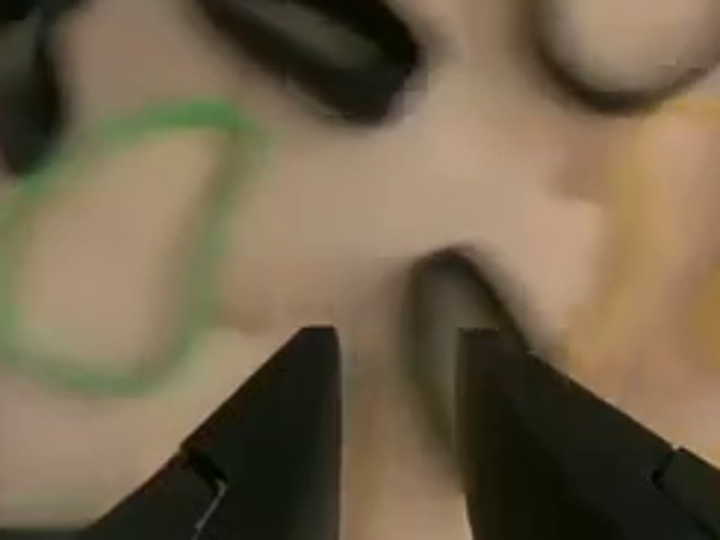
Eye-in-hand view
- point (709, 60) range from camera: 0.243 m
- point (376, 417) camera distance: 0.203 m
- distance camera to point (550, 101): 0.228 m
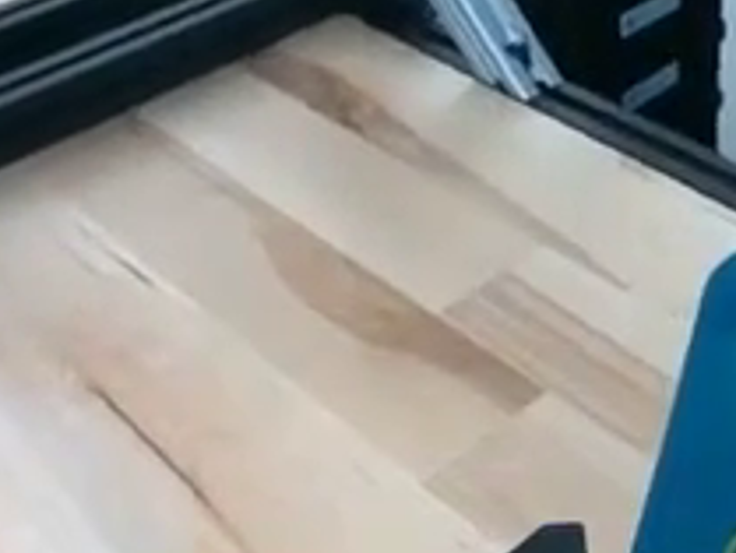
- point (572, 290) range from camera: 0.340 m
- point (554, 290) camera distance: 0.341 m
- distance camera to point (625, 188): 0.373 m
